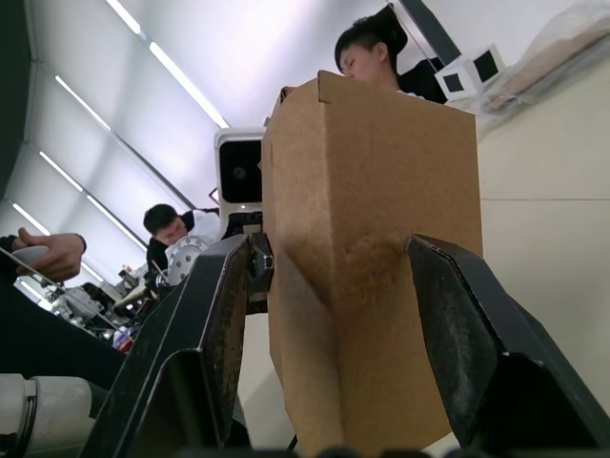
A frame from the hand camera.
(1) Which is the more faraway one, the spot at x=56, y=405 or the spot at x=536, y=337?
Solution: The spot at x=56, y=405 lies farther out.
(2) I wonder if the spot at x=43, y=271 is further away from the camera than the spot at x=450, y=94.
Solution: no
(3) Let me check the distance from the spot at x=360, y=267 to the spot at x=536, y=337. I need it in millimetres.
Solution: Roughly 42 mm in a straight line.
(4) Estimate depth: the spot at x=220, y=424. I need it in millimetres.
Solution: 69 mm, roughly.
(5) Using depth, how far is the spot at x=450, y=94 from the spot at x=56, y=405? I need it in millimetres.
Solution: I'd say 880 mm.
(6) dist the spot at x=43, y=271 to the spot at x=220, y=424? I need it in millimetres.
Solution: Around 804 mm, point to point.
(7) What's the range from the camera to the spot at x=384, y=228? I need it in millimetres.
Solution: Looks like 99 mm.
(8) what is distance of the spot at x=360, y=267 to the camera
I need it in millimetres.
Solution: 94 mm.
